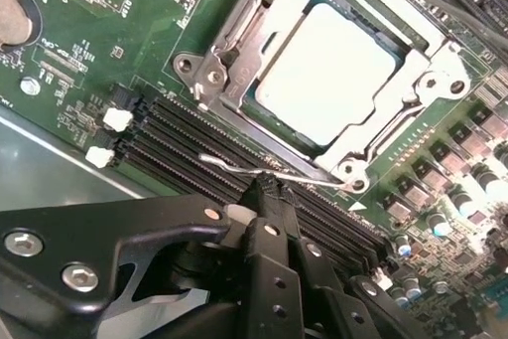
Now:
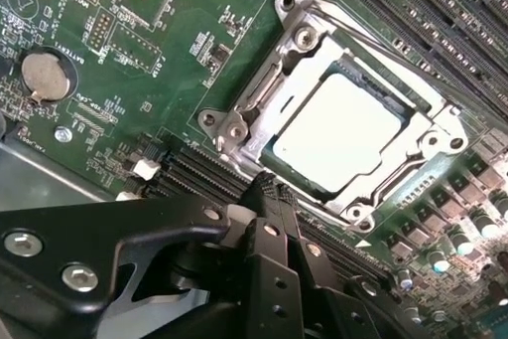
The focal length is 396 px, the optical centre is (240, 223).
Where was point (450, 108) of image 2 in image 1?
[450, 45]
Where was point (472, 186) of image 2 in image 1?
[475, 137]
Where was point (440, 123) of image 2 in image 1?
[438, 63]
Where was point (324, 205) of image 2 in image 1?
[314, 161]
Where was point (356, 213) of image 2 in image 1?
[348, 169]
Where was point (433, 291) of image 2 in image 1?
[434, 260]
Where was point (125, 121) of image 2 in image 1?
[95, 70]
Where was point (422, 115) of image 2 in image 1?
[418, 53]
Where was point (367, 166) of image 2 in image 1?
[359, 115]
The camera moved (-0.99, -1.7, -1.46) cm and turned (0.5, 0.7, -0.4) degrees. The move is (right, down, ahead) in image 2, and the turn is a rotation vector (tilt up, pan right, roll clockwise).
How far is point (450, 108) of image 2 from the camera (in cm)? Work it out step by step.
Same point in image 1: (450, 45)
Lens distortion: small
Without the rotation = (450, 45) rotated by (-0.5, -0.7, 0.4) degrees = (444, 52)
Parallax in y = 52 − 108 = -56 px
Pixels from centre = 52 − 223 = -171 px
Depth = (focal length × move down − pixels from centre × move ahead) / parallax = (396 × (-1.7) − (-171) × (-1.46)) / (-56) = (-673.2 − 249.66) / (-56) = -922.86 / (-56) = 16.5 cm
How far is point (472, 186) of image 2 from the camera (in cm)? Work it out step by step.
Same point in image 1: (475, 137)
Lens distortion: small
Without the rotation = (475, 137) rotated by (-0.5, -0.7, 0.4) degrees = (469, 143)
Parallax in y = 143 − 186 = -43 px
Pixels from centre = 143 − 223 = -80 px
Depth = (focal length × move down − pixels from centre × move ahead) / parallax = (396 × (-1.7) − (-80) × (-1.46)) / (-43) = (-673.2 − 116.8) / (-43) = -790 / (-43) = 18.4 cm
